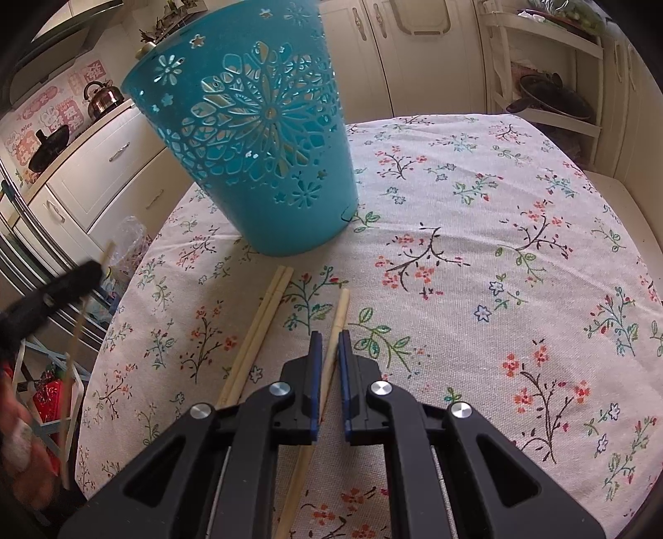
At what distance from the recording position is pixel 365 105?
0.816 meters

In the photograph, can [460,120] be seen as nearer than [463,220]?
No

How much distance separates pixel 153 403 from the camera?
133 mm

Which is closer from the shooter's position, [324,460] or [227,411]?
[227,411]

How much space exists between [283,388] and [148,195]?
1.357m

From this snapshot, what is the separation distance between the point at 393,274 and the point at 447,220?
2.27 inches

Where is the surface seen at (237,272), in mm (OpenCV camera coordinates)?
(-73, -4, 187)

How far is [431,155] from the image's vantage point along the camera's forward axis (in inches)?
8.24

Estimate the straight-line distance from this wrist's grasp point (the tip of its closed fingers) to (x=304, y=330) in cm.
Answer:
2.1

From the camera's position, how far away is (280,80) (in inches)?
3.48

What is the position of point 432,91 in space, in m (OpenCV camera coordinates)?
(0.360, -0.666, 0.679)

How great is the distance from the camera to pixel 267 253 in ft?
0.599

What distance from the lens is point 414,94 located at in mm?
716

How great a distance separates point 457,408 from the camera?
0.064 metres

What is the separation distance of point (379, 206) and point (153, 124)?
0.163 metres

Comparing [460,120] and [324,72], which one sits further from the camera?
[460,120]

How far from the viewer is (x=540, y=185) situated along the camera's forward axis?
0.149 meters

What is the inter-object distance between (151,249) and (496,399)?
348 millimetres

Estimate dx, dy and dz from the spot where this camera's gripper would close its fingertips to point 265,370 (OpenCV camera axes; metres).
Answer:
(-0.038, 0.014, 0.002)

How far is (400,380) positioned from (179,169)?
1490mm

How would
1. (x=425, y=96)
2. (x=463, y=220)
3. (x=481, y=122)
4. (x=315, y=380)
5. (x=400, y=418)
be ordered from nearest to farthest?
(x=400, y=418) < (x=315, y=380) < (x=463, y=220) < (x=481, y=122) < (x=425, y=96)

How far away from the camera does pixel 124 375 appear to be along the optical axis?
15.4 cm

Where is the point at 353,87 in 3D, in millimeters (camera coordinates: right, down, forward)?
(79, -713, 762)

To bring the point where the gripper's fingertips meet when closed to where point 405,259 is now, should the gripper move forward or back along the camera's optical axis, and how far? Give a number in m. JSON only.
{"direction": "forward", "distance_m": 0.020}

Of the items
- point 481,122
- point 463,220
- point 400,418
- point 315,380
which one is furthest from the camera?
point 481,122

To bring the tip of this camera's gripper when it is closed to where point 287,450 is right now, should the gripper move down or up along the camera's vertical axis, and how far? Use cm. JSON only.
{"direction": "down", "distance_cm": 4.6}

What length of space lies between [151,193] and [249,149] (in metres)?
1.297
